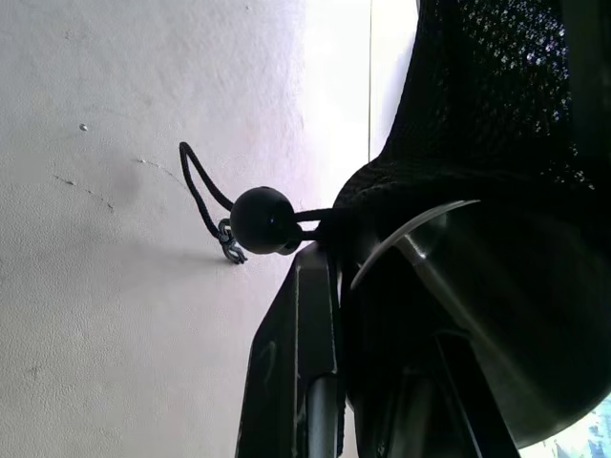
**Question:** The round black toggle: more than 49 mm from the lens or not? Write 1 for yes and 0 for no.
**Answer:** 1

